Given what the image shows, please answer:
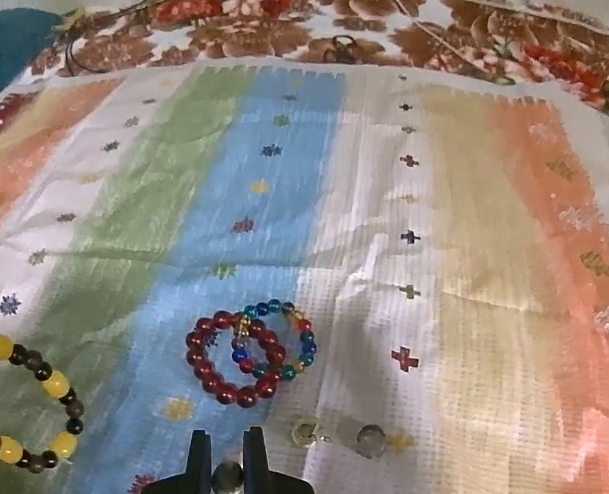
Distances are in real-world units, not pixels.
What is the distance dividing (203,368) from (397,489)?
5.78 inches

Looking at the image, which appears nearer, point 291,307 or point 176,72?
point 291,307

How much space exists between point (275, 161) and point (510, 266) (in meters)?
0.25

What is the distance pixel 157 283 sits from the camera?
34.7cm

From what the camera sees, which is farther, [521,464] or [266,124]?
[266,124]

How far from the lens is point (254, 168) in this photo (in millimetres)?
453

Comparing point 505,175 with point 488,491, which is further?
point 505,175

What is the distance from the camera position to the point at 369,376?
28.0cm

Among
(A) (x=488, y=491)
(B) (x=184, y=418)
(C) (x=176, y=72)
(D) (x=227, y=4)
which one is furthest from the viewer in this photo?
(D) (x=227, y=4)

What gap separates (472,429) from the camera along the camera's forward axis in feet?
0.83

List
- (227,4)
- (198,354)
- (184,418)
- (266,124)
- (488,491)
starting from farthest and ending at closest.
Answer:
(227,4) → (266,124) → (198,354) → (184,418) → (488,491)

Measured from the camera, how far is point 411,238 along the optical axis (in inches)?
14.53

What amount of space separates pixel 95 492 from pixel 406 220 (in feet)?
1.05

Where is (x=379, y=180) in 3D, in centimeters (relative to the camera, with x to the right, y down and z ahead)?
(7.2, -6.5, 42.9)

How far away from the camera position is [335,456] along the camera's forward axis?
243 millimetres

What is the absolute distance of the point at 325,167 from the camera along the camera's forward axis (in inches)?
17.56

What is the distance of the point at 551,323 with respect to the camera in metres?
0.31

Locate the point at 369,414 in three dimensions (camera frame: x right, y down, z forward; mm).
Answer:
(42, 100, 261)

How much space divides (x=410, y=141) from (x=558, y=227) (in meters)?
0.18

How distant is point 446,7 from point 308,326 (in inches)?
27.17

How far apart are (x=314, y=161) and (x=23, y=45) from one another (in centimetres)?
72.8

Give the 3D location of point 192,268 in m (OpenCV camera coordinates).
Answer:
(-0.090, 0.016, 0.357)

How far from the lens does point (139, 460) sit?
241 mm
